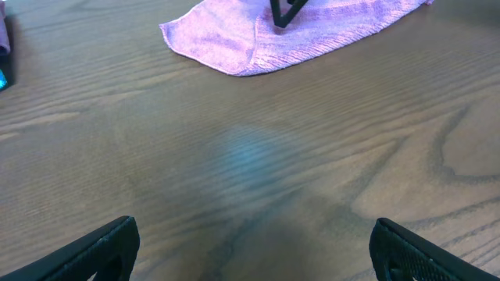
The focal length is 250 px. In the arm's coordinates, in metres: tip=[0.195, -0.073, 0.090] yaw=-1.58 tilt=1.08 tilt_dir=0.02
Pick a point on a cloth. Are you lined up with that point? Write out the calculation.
Cloth: pixel (226, 35)
Spot straight below the gripper: (257, 272)
Error right in the picture ≈ -0.039 m
Error up in the picture ≈ 0.275 m
Picture right, in the arm's axes = (cos(yaw), sin(yaw)) = (cos(-1.58), sin(-1.58)) = (-0.009, -1.000)
Picture up, in the arm's axes = (-sin(yaw), cos(yaw)) = (1.000, -0.009)
Move = error right · picture right + error up · picture up = -0.039 · (-0.009, -1.000) + 0.275 · (1.000, -0.009) = (0.275, 0.037) m
New position = tip + move = (0.195, -0.073) + (0.275, 0.037) = (0.470, -0.036) m
Length of the move = √(0.275² + 0.037²) = 0.277 m
Lined up (within 0.02 m)? 0.277 ≥ 0.02, so no
